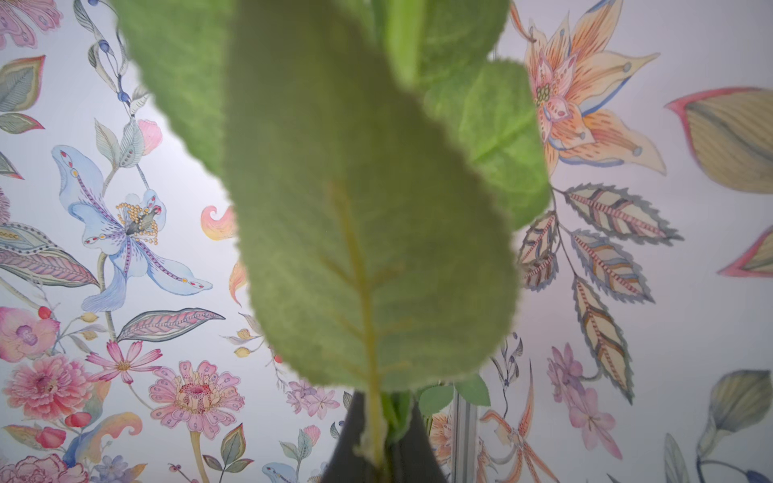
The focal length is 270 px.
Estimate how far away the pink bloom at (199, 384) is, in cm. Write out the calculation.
Actual size ≈ 12.0 cm
Opposite edges: (187, 426), (207, 361)
Size in the image = √((207 - 187)² + (426 - 361)²) = 68 px
Distance = focal length · actual size / size in the image = 270 · 12.0 / 68 = 47.6 cm
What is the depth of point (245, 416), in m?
0.486
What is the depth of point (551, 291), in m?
0.320
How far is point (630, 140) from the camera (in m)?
0.228
